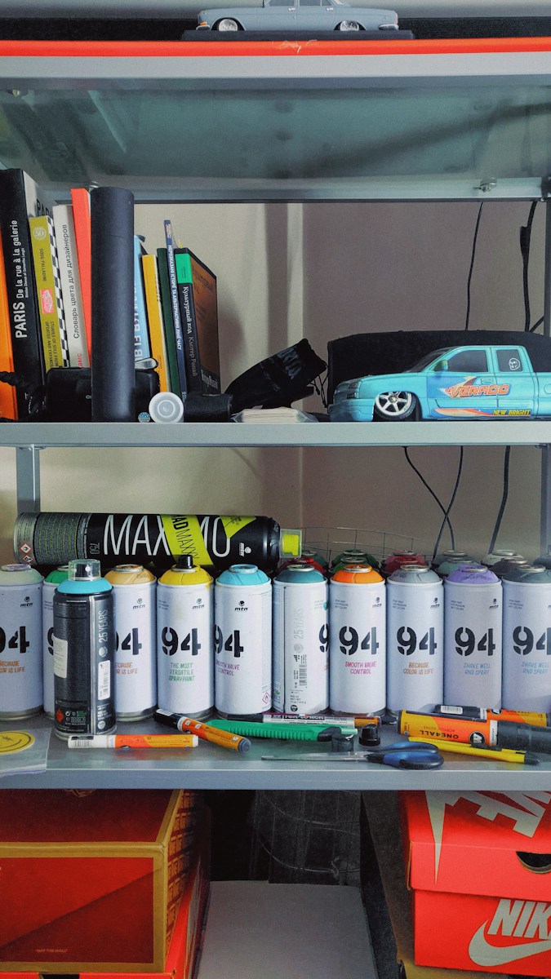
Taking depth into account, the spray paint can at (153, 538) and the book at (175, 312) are 28 cm apart.
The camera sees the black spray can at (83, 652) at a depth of 87 cm.
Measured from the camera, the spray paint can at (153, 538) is 100 cm away.
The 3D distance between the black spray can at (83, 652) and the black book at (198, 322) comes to 43 cm.
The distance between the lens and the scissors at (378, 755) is 86 cm.
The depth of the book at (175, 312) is 101 cm.
